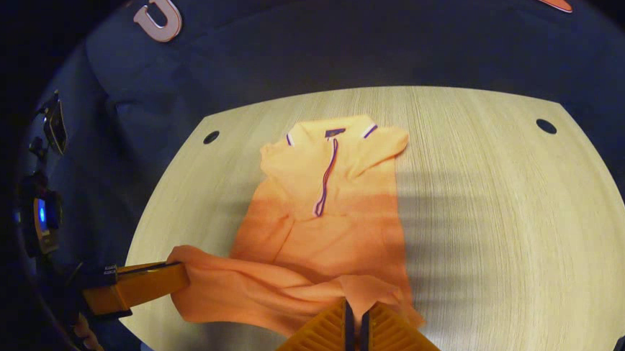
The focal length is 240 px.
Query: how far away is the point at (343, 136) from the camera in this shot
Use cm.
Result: 42.9 cm
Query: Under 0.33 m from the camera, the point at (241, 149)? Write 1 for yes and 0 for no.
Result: 0
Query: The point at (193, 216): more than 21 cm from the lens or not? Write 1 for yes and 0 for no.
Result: 1
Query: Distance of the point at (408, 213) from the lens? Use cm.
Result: 29.1 cm
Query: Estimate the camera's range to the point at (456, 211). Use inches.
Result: 10.5 in
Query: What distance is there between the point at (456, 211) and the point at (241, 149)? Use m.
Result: 0.461 m
